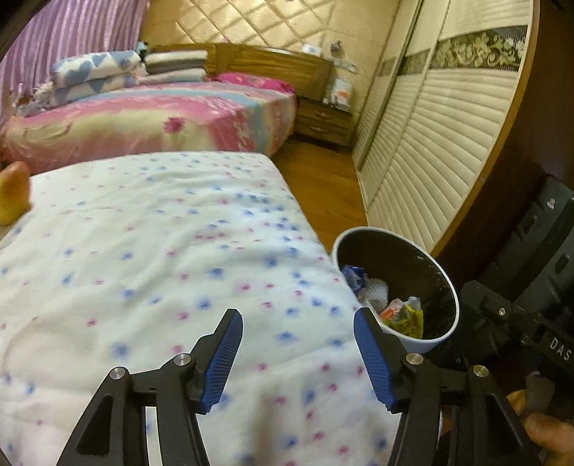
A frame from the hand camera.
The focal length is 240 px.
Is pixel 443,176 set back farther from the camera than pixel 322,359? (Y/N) Y
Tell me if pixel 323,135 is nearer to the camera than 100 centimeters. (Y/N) N
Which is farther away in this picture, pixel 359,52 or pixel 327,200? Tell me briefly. Between pixel 359,52 and pixel 327,200, the object deeper in the scene is pixel 359,52.
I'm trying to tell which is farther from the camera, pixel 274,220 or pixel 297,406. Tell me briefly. Ranking pixel 274,220 and pixel 297,406 by depth, the farther comes out as pixel 274,220.
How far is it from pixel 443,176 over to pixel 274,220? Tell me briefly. The vector from pixel 443,176 to pixel 274,220 has a length of 68.8 centimeters.
